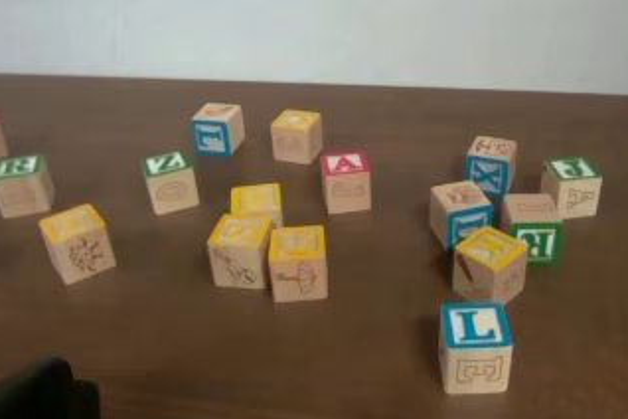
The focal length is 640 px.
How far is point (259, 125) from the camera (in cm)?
56.1
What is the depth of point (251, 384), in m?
0.313
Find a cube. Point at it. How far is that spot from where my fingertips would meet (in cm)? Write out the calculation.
Where the fingertips would meet: pixel (391, 397), depth ≈ 9.5 cm
Cube: pixel (295, 253), depth ≈ 35.5 cm
Ahead = object depth − fingertip depth = 35.5 − 9.5 = 26.0 cm
Right of the fingertips ≈ -5.4 cm
Down from the fingertips ≈ 1.6 cm
Distance = √(ahead² + right² + down²) = √(26.0² + (-5.4)² + 1.6²) = 26.6 cm
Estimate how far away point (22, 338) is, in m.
0.340
